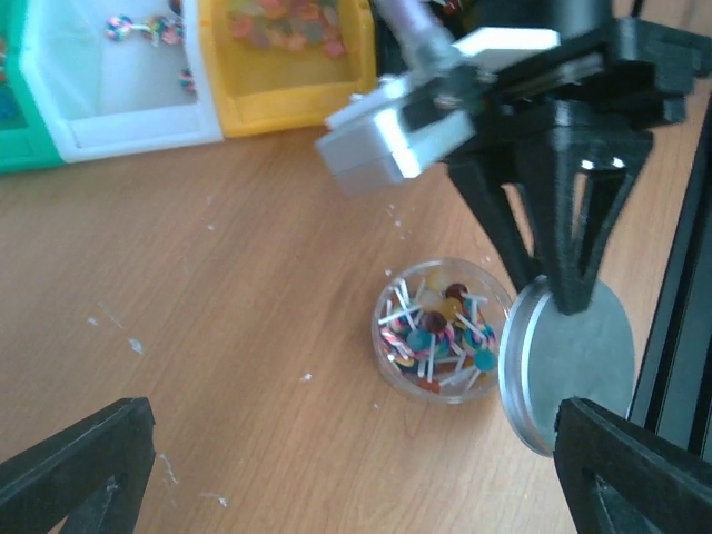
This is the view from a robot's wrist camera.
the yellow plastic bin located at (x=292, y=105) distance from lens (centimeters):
32.7
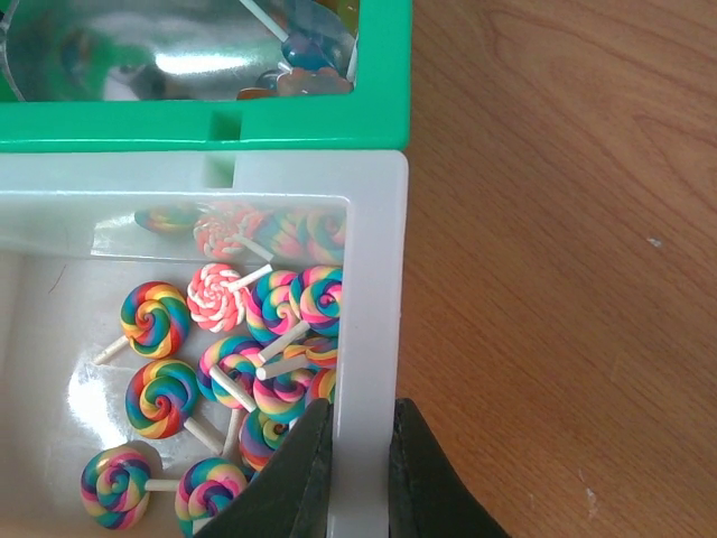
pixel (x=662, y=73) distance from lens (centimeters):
15.1
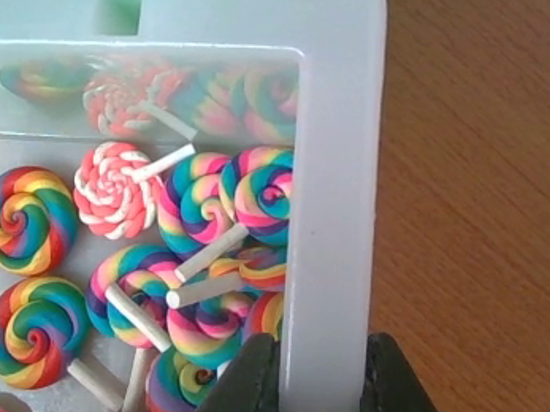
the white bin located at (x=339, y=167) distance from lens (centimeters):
7.6
